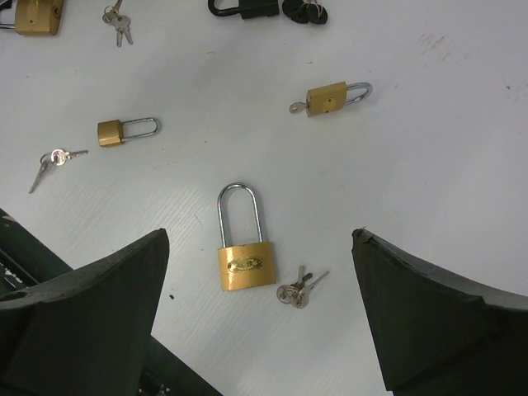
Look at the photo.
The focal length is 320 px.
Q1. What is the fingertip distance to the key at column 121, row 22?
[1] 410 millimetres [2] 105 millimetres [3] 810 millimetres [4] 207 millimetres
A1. [1] 410 millimetres

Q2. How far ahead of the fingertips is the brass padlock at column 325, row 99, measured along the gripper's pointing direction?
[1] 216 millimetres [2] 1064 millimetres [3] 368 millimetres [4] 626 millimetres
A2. [1] 216 millimetres

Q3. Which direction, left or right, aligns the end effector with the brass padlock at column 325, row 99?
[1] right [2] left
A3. [1] right

